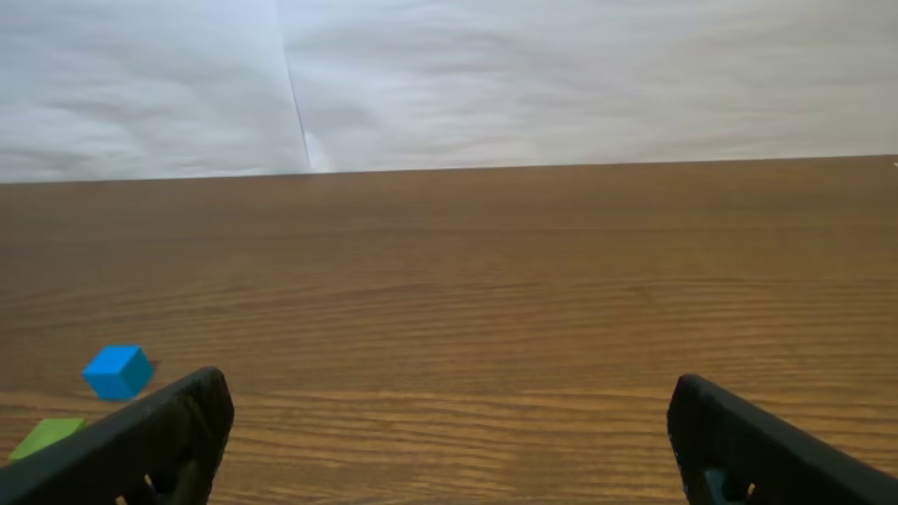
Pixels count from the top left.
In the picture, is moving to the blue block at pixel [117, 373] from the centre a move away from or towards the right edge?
away from

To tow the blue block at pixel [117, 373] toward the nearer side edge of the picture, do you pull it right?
no

